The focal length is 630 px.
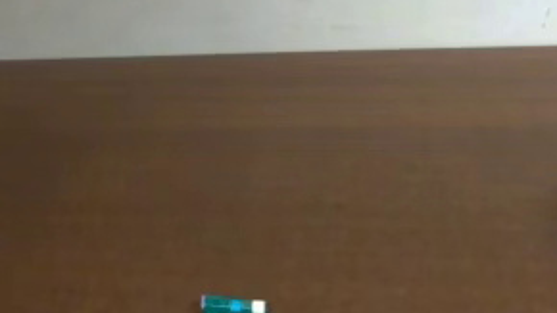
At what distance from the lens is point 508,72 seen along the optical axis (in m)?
0.554

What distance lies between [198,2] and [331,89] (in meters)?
0.168

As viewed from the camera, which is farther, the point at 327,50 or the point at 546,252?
the point at 327,50

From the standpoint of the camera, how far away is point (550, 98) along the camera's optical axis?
508 millimetres

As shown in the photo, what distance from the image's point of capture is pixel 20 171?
0.480 metres

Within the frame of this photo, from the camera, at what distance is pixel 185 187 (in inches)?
17.47

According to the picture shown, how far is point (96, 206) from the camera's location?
43.2 cm

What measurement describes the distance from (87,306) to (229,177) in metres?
0.139

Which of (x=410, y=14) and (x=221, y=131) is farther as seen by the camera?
(x=410, y=14)

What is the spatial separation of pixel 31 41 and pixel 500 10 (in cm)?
47.8

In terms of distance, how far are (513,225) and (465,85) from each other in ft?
0.626

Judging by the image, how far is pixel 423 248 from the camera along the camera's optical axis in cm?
36.9

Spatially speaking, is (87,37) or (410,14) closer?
(410,14)

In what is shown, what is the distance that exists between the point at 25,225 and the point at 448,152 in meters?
0.300

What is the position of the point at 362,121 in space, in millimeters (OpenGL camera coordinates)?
(67, 28, -500)

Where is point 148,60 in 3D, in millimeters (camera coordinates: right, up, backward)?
(-134, 100, -643)

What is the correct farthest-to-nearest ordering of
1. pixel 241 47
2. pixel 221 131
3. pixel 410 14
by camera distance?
1. pixel 241 47
2. pixel 410 14
3. pixel 221 131

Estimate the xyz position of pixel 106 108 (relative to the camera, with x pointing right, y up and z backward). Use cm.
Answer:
(-15.4, 4.3, -55.7)

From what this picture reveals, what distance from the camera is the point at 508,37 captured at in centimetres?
59.5

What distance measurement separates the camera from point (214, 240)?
392mm

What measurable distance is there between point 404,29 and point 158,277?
1.184 feet

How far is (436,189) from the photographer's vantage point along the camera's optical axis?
0.417 m

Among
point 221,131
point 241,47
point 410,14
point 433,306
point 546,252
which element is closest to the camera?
point 433,306
